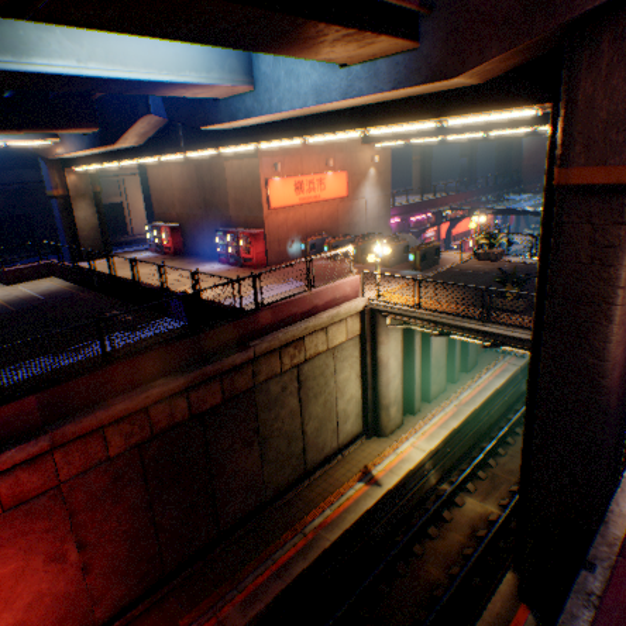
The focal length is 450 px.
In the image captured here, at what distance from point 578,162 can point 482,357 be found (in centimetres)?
1956

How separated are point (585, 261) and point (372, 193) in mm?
22920

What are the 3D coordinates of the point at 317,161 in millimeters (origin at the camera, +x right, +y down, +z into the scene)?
(267, -9012, 26573)

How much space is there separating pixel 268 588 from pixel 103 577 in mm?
4566

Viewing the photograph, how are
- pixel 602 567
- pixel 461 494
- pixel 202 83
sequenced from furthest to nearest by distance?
pixel 461 494 > pixel 202 83 > pixel 602 567

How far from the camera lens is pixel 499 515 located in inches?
674

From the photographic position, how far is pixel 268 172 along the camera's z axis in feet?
78.6

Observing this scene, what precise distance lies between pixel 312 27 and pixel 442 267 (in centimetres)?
1624

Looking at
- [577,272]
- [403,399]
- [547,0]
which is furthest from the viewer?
[403,399]

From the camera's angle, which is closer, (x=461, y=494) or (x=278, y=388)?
(x=278, y=388)

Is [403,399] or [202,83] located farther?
[403,399]

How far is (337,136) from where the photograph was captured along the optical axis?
14073mm

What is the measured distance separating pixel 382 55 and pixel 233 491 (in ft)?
43.6

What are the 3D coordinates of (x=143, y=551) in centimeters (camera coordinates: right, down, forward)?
(-479, 670, 1263)

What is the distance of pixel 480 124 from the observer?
948 inches

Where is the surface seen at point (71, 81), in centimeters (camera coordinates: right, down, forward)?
(-564, -542, 1011)

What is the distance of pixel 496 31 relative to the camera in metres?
8.60

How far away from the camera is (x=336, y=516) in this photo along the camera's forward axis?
15731 mm

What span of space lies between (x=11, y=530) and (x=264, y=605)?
6.91 metres

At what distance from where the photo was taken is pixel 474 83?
402 inches

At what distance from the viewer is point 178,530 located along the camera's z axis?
13415 mm

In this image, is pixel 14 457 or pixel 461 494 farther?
pixel 461 494

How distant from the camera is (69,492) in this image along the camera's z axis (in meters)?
10.8
